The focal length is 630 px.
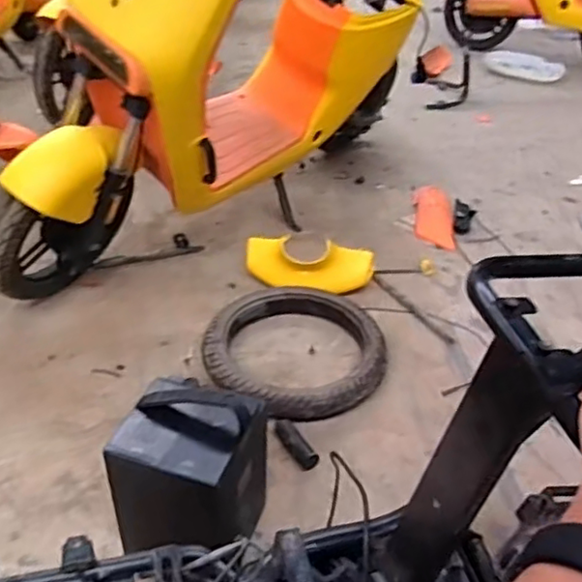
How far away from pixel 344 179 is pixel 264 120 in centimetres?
49.4

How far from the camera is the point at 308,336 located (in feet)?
4.434

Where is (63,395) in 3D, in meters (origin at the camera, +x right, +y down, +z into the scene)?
(-0.435, 0.201, 1.205)

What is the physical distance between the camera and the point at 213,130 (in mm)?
1600

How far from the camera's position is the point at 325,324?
1.390 m

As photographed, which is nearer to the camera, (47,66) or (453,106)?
(47,66)

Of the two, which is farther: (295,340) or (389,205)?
(389,205)

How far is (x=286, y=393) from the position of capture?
1.137 m

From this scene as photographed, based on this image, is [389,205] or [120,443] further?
[389,205]

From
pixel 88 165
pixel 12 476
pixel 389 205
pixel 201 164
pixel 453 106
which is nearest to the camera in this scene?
pixel 12 476

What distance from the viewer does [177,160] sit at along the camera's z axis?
1.261m

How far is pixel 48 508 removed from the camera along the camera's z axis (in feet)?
3.301

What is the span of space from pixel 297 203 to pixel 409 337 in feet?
2.254

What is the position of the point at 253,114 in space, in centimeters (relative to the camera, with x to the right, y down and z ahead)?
(-9.3, -43.8, 157.6)

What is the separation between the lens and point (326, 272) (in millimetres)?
1412

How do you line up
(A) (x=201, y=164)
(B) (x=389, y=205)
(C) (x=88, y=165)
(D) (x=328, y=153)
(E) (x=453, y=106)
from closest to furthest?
(C) (x=88, y=165), (A) (x=201, y=164), (B) (x=389, y=205), (D) (x=328, y=153), (E) (x=453, y=106)

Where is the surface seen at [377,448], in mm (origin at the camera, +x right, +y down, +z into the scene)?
(155, 281, 1127)

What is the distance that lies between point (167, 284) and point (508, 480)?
86.1 cm

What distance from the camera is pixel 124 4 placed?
1039mm

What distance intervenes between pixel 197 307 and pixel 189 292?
0.066 m

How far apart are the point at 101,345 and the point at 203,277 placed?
30.6 cm

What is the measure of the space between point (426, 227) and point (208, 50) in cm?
85.4

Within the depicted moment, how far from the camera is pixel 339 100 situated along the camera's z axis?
166.0cm
